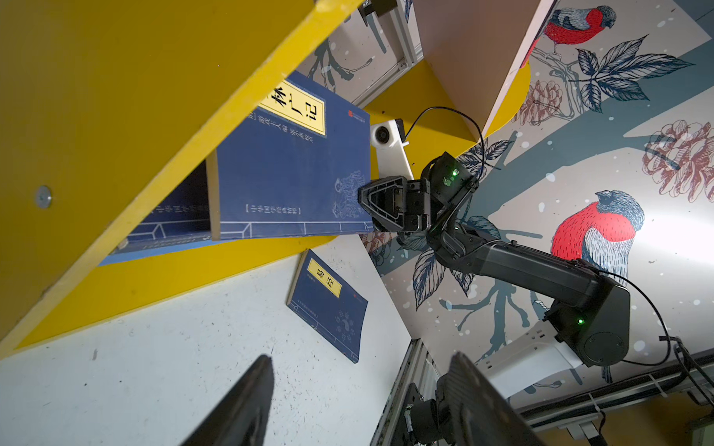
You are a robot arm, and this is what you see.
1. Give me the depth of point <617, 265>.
648 millimeters, roughly.
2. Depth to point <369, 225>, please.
Somewhere near 307 millimeters.
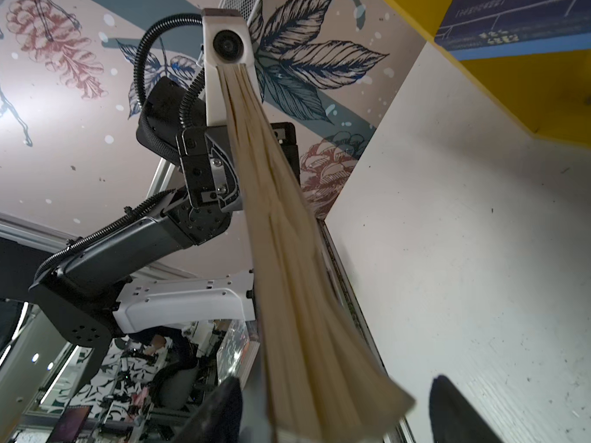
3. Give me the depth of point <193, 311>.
460 millimeters, roughly.
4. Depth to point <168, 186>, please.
Somewhere near 699 millimeters.
